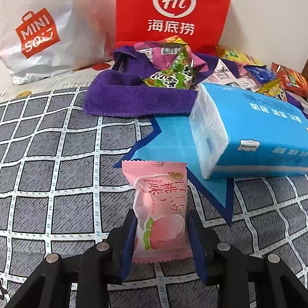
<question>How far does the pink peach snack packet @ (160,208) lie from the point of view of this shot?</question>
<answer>97 millimeters</answer>
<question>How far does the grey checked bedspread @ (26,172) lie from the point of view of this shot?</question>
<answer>135 millimeters</answer>
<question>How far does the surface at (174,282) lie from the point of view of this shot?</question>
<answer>88 millimeters</answer>
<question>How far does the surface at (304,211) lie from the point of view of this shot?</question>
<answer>129 millimeters</answer>
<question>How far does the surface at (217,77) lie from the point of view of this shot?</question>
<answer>211 millimeters</answer>
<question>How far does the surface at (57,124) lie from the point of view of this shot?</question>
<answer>178 millimeters</answer>
